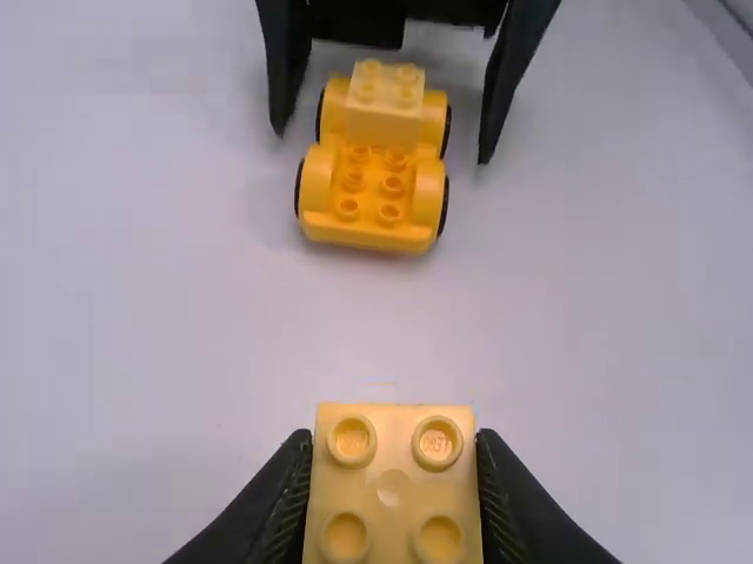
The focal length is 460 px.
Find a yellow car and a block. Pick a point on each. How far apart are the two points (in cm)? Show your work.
Yellow car: pixel (372, 185), depth ≈ 19.0 cm
Block: pixel (393, 498), depth ≈ 8.7 cm
Difference across the image ≈ 8.2 cm
Depth difference = 19.0 - 8.7 = 10.3 cm
Distance = √(difference across the image² + depth difference²) = √(8.2² + 10.3²) = 13.2 cm
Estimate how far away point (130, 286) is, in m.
0.176
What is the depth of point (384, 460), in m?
0.090
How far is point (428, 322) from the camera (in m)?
0.181
